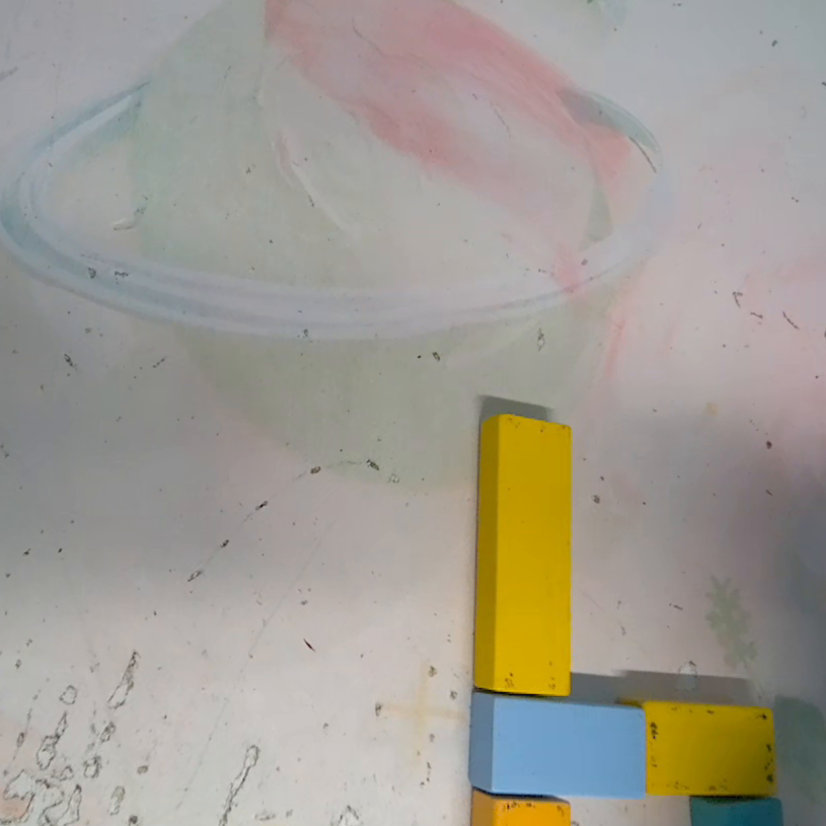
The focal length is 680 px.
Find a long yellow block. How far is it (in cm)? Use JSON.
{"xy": [524, 449], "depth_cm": 24.1}
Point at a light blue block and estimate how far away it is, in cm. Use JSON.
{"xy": [544, 744], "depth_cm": 22.5}
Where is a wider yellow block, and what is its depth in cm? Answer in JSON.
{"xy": [714, 744], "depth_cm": 24.5}
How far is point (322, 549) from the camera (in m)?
0.23
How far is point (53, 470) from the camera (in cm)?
20.8
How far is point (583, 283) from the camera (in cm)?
27.9
